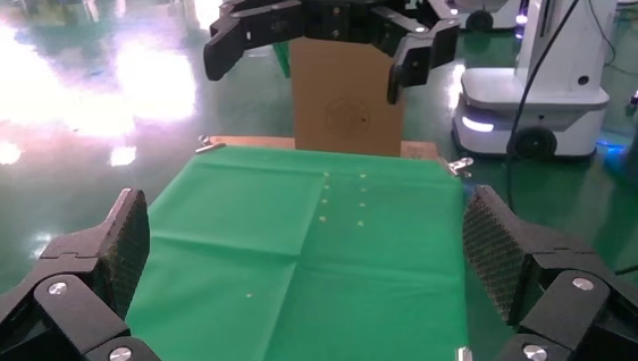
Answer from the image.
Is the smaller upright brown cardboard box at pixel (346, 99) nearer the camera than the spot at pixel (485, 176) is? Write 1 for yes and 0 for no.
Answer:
1
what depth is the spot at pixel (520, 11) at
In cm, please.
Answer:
Roughly 380.4 cm.
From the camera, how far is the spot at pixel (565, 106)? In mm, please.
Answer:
About 2058 mm from the camera.
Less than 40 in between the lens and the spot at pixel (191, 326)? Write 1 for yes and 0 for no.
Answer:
1
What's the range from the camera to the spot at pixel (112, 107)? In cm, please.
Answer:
Approximately 283.7 cm.
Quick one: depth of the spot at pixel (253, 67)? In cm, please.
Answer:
Its depth is about 339.8 cm.
